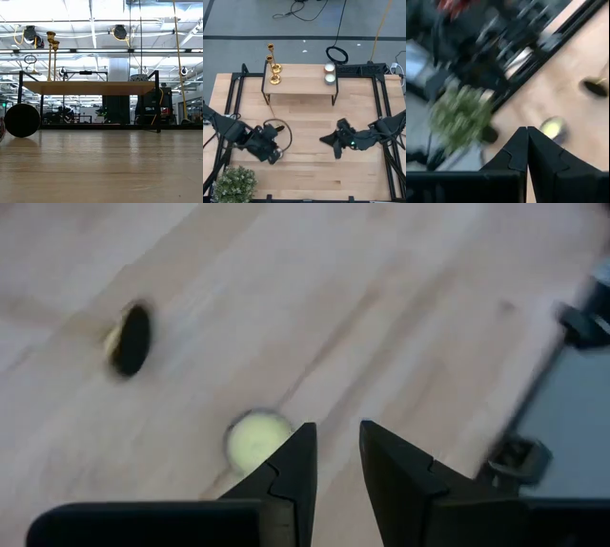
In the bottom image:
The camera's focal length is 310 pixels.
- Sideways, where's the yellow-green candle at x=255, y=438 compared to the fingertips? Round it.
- Left by 6 cm
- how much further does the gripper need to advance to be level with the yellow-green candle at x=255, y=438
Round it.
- Approximately 14 cm
